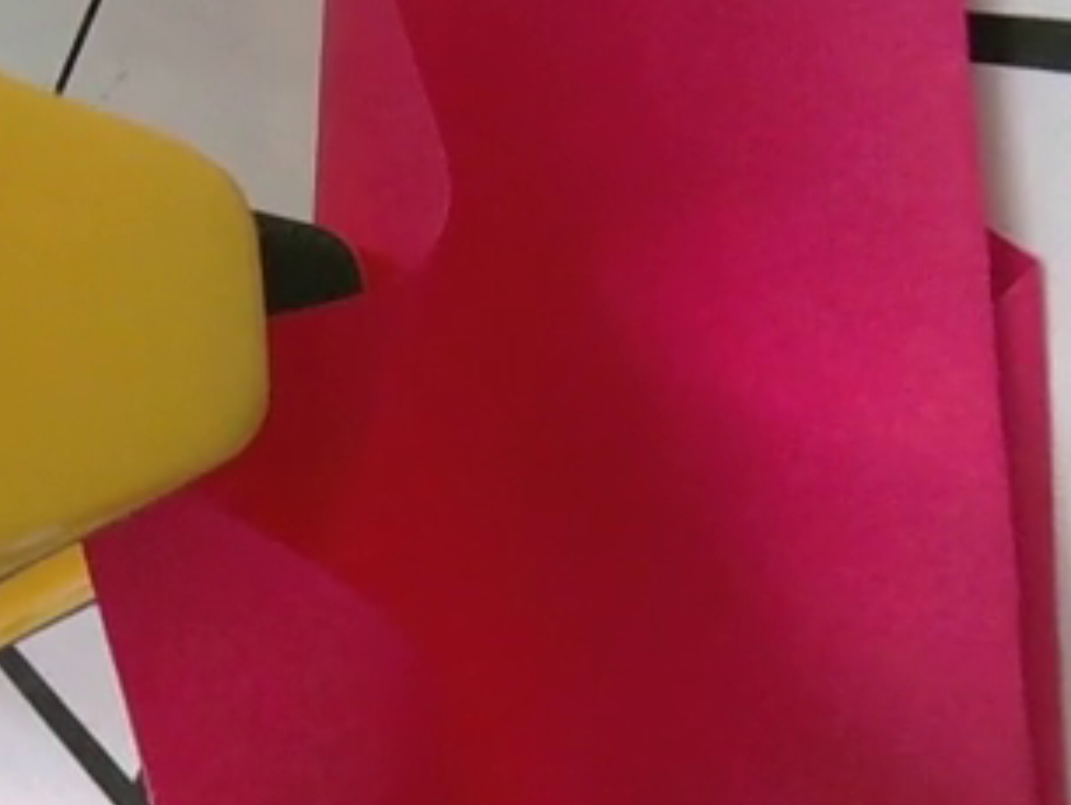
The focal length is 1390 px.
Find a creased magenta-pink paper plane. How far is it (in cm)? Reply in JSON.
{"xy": [603, 610], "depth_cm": 11.1}
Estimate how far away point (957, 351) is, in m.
0.097
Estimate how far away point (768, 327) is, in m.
0.107
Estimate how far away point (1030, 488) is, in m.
0.094
